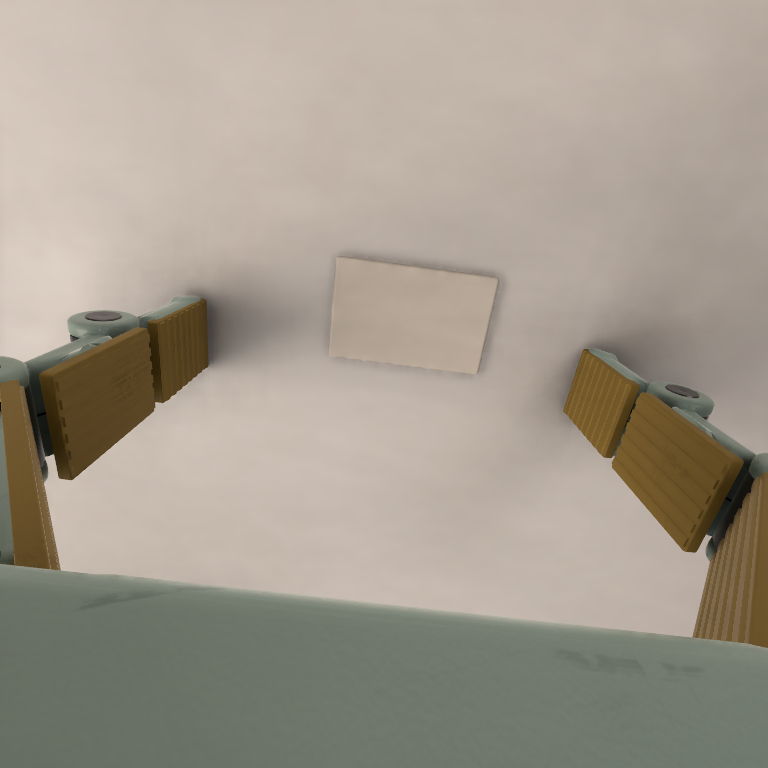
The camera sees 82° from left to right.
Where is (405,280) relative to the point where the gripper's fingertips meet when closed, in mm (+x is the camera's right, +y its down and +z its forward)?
(5, -32, -14)

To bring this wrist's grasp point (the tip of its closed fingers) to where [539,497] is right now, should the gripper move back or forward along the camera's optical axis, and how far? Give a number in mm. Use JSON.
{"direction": "forward", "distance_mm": 32}

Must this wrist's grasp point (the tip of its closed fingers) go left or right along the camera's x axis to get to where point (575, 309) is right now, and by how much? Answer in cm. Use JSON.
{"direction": "right", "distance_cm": 8.0}

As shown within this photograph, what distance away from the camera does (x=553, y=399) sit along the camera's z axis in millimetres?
209

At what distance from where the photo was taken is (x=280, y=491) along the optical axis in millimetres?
233

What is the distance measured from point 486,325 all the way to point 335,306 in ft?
0.22

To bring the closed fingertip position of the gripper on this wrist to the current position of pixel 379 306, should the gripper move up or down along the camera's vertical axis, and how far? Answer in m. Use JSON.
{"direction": "up", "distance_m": 0.022}

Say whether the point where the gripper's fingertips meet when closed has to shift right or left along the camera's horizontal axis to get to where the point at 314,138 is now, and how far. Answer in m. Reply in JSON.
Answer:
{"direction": "left", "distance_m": 0.031}

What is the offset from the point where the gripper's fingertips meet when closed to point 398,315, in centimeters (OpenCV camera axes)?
(0.2, -1.9, -0.8)

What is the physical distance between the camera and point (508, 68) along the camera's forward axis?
0.16 meters

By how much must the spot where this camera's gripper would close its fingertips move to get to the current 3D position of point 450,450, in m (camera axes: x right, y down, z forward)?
(0.030, 0.045, 0.021)

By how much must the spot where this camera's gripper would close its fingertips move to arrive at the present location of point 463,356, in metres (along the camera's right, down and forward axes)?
(0.032, -0.001, -0.001)

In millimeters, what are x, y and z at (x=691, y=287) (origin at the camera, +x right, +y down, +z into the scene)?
(132, -41, 188)

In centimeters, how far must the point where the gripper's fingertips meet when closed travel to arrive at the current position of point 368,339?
1.4

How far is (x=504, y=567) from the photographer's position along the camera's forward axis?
0.823 feet

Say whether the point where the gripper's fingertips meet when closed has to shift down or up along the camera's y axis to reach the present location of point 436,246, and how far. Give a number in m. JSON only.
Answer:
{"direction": "up", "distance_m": 0.046}

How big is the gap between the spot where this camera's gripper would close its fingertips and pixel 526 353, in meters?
0.06

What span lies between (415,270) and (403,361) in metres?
0.04

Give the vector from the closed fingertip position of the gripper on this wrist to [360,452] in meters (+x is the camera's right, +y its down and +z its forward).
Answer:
(-0.016, 0.046, 0.023)
